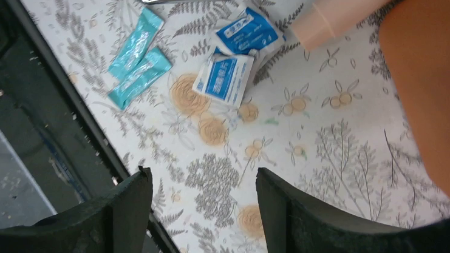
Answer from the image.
Question: how much do we shift the wrist sideways to center the fingers on the teal packet near <153, 66>
(in centimetres)
Answer: left 4.9

Question: Should the TCP slide left or right to align with the peach-coloured tube near <341, 8>?
Answer: right

Question: how far away is the teal packet near <153, 66> from the camera in this shot
(in centimetres)
Answer: 25.2

